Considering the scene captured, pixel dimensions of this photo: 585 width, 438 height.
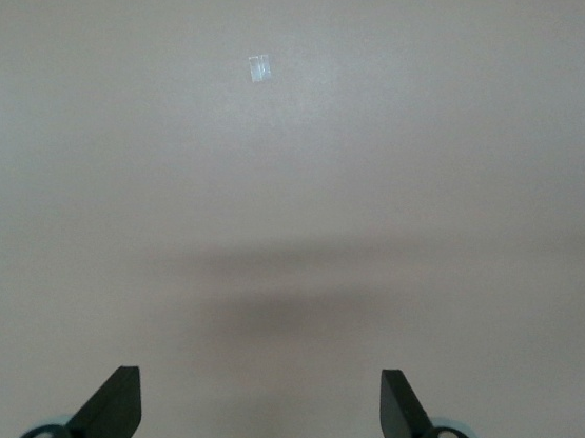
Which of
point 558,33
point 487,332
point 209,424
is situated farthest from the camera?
point 209,424

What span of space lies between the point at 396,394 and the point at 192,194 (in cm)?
44.9

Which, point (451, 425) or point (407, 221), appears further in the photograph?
point (451, 425)

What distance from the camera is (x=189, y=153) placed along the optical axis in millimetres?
527

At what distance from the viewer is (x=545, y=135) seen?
0.514 metres

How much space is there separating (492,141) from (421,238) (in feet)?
0.495

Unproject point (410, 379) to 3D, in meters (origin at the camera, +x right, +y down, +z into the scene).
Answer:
(0.168, 0.228, 0.578)

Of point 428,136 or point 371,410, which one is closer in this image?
point 428,136

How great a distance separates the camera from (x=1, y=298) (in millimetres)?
571

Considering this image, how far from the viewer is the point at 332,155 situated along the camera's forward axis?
52.4 centimetres

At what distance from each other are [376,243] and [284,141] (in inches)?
7.14

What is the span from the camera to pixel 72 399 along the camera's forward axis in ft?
1.963

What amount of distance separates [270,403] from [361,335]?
169 mm

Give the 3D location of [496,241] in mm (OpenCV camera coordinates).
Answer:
(270, 30, 541)

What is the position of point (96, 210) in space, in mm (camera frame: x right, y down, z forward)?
(-263, -12, 544)

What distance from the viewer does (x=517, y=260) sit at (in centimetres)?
54.5

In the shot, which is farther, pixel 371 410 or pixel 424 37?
pixel 371 410

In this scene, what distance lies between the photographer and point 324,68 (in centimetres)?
50.4

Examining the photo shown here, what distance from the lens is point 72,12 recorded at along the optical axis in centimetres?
49.7

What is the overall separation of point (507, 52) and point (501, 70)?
0.070 feet

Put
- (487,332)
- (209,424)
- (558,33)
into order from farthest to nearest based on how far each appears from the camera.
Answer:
(209,424), (487,332), (558,33)

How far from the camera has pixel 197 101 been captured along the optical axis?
515mm

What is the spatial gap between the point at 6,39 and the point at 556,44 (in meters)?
0.676
